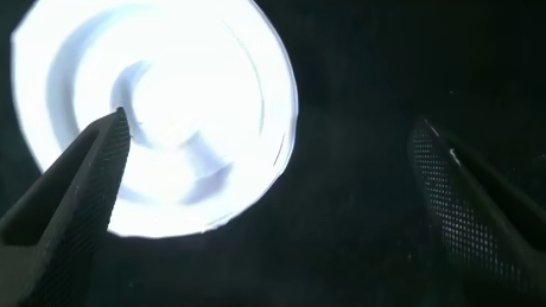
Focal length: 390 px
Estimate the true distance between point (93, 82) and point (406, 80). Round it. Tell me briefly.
About 13 cm, straight-line.
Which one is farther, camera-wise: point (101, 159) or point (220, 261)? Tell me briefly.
I'd go with point (220, 261).
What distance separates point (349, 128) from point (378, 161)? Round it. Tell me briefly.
Around 2 cm, point to point.
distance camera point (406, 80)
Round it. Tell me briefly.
About 16 cm.
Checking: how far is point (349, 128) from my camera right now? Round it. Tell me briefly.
Depth: 17 cm.
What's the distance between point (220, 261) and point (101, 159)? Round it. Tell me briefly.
About 10 cm, straight-line.
